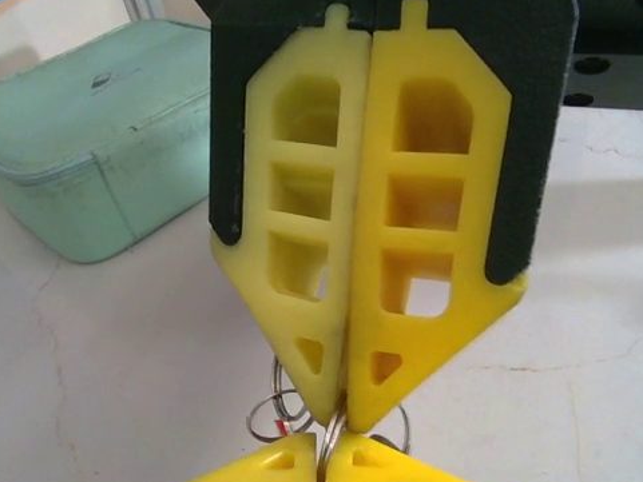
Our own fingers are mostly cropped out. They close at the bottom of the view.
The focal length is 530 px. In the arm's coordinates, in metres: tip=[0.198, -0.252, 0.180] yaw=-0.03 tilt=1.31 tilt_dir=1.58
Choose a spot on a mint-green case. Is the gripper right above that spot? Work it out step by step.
Mint-green case: pixel (90, 140)
Going straight down, the gripper lands at: (323, 461)
Offset right in the image ≈ -0.183 m
Offset up in the image ≈ 0.306 m
Image right, in the arm's axes = (cos(yaw), sin(yaw)) = (cos(-0.03), sin(-0.03)) = (1.000, -0.030)
Image up, in the arm's axes = (-sin(yaw), cos(yaw)) = (0.030, 1.000)
Move = offset right × image right + offset up × image up = -0.183 × (1.000, -0.030) + 0.306 × (0.030, 1.000) = (-0.174, 0.311) m
Target = tip + move = (0.198, -0.252) + (-0.174, 0.311) = (0.024, 0.059) m
Distance to move = √((-0.174)² + 0.311²) = 0.356 m
Lined up (within 0.02 m)? 0.356 ≥ 0.02, so no
